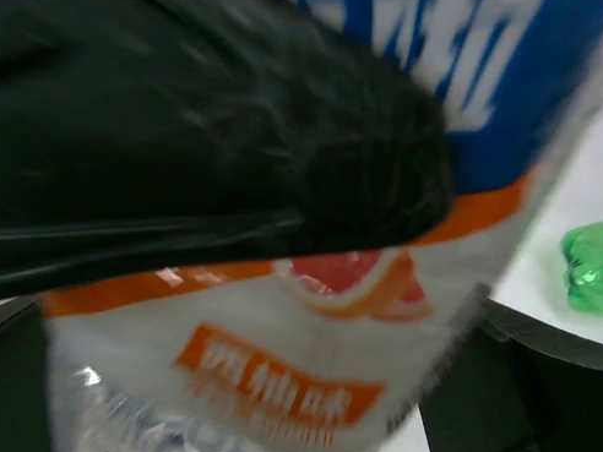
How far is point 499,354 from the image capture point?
85 millimetres

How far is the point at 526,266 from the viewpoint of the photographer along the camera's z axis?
399mm

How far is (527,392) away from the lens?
77mm

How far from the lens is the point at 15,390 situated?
91 millimetres

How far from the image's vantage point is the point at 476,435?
0.097 metres

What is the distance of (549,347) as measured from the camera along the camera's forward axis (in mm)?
82

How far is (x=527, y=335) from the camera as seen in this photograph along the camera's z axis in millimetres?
89

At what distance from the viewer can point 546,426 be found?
0.072 metres

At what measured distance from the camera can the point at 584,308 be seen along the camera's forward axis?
338mm

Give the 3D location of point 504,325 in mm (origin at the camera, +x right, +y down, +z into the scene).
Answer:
(38, 19, 95)

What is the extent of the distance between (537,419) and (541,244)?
14.16 inches

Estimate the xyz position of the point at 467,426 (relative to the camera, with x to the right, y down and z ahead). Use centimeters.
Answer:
(3.3, 4.0, 10.0)

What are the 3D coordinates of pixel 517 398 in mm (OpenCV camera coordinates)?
(34, 27, 80)

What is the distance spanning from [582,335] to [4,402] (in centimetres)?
38.0

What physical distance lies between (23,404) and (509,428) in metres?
0.091
